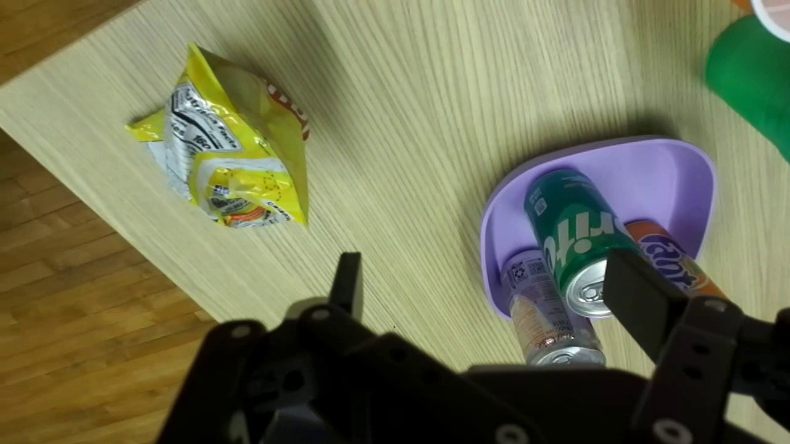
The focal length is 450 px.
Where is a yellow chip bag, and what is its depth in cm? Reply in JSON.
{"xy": [241, 148], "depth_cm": 24.6}
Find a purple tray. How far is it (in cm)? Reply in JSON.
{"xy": [663, 178], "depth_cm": 35.9}
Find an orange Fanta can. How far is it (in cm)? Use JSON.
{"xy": [666, 255], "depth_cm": 34.9}
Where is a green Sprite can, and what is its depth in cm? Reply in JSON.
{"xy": [567, 228], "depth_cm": 30.6}
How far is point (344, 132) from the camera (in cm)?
33.0
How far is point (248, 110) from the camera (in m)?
0.233
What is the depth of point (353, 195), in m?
0.363
